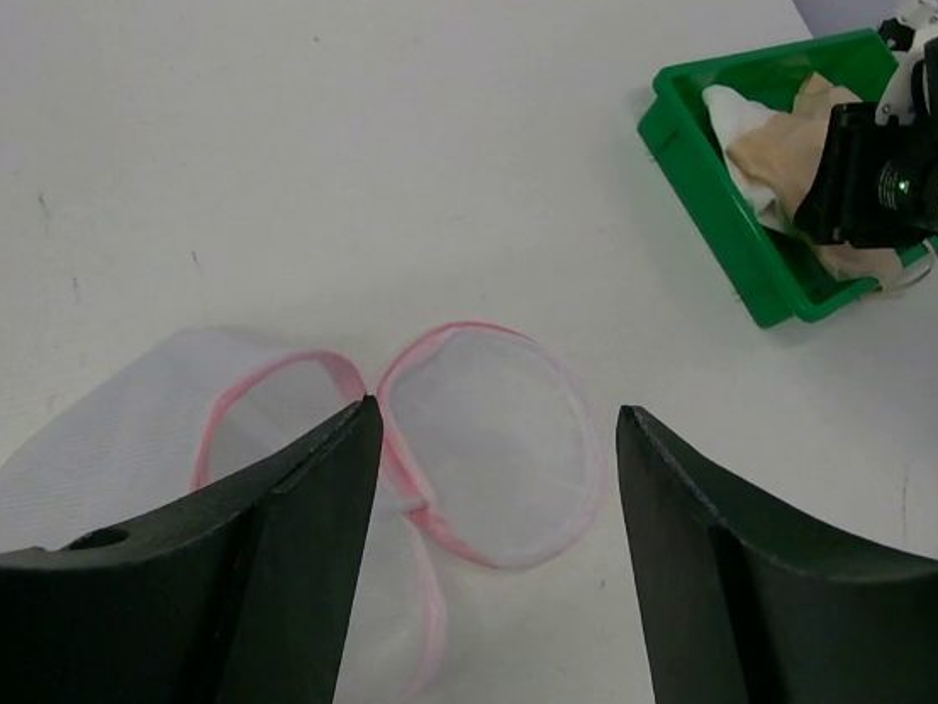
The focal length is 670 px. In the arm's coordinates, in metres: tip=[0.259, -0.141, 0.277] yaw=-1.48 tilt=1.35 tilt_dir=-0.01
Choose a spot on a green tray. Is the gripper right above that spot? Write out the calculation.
Green tray: pixel (781, 280)
Spot straight below the gripper: (321, 556)
Error right in the picture: about 0.316 m
Error up in the picture: about 0.222 m
Picture right, in the arm's axes = (cos(yaw), sin(yaw)) = (cos(-1.48), sin(-1.48)) = (0.091, -0.996)
Picture up, in the arm's axes = (-sin(yaw), cos(yaw)) = (0.996, 0.091)
Move = error right * picture right + error up * picture up = 0.316 * (0.091, -0.996) + 0.222 * (0.996, 0.091) = (0.250, -0.295) m
New position = tip + move = (0.259, -0.141) + (0.250, -0.295) = (0.509, -0.436) m
Distance to move = sqrt(0.250^2 + (-0.295)^2) = 0.387 m
Lined up (within 0.02 m)? 0.387 >= 0.02, so no
